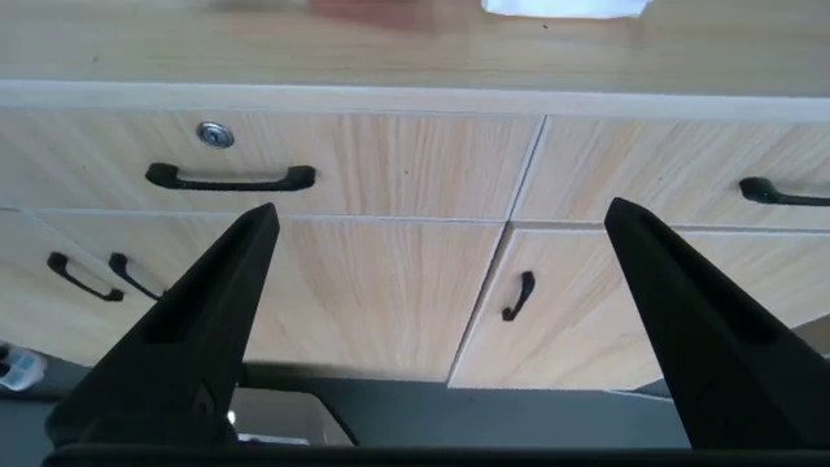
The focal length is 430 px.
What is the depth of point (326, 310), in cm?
64.5
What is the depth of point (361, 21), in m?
0.303
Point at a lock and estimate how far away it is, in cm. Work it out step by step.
Location: (214, 134)
Edges: (197, 131), (233, 138)
Apparent size = √((233 − 197)² + (138 − 131)²) = 37 px
Actual size ≈ 2.4 cm
Distance from the camera = focal length × actual size / apparent size = 430 × 2.4 / 37 = 27.9 cm
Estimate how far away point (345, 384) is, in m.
1.061
